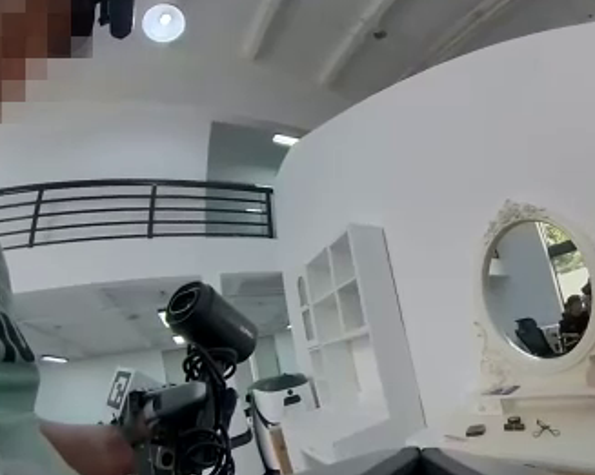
The range from the camera to the surface at (273, 317) is 4.64 metres.
distance from the surface at (348, 181) to the surface at (292, 106) is roughly 4.03 metres
As far as I can tell, the surface at (428, 219) is 1.41 metres from the camera.
Between the surface at (292, 106) and the surface at (348, 181), the object deeper in the scene is the surface at (292, 106).
The segment joining the surface at (230, 219) and the surface at (428, 219) has a length of 3.48 metres.
Looking at the surface at (452, 215) and the surface at (230, 219), the one further back is the surface at (230, 219).
Going straight from the surface at (273, 317) to the surface at (452, 215) covers 3.87 metres.
